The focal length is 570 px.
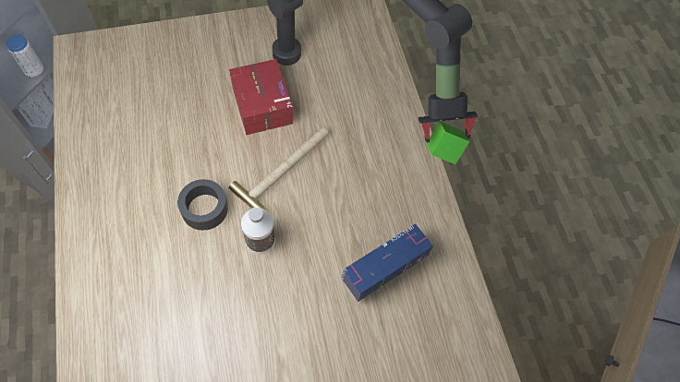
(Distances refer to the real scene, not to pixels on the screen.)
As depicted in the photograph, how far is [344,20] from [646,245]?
5.081 ft

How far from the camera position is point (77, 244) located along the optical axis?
50.61 inches

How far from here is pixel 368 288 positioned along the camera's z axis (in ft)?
3.989

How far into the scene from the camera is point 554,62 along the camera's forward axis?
2.723 meters

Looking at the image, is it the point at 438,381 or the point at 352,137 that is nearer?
the point at 438,381

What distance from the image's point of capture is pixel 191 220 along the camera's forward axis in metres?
1.278

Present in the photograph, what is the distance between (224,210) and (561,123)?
1.799 metres

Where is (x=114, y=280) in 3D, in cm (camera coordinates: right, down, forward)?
(-50.4, 19.9, 125.4)

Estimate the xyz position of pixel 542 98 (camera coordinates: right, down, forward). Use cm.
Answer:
(91.0, -41.8, 262.4)

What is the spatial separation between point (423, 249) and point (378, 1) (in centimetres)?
79.9

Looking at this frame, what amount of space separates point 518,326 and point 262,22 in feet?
4.641

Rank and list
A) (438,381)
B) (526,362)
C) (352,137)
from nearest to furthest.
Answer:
(438,381)
(352,137)
(526,362)

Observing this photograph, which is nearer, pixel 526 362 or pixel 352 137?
pixel 352 137

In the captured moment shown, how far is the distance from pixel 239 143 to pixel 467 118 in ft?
1.868

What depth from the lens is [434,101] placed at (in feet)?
3.796

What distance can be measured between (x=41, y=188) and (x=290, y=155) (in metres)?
1.229

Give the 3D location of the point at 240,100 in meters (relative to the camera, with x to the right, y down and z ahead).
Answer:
(-0.244, -0.223, 1.395)

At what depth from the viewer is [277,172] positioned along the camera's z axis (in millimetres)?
1373

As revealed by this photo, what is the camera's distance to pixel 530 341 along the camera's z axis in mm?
2121

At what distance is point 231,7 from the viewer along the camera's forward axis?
2768 mm

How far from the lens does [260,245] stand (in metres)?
1.257

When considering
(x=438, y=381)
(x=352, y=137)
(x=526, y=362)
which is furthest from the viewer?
(x=526, y=362)
